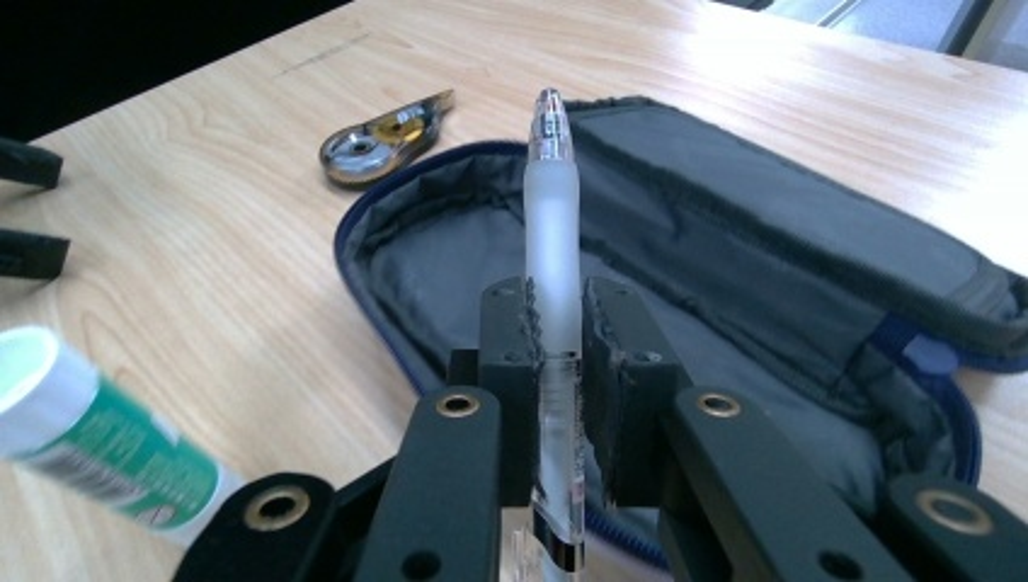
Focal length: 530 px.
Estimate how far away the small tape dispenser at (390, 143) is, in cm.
31.3
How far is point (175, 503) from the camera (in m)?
0.153
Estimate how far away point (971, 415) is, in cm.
14.4
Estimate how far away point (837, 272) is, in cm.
16.7
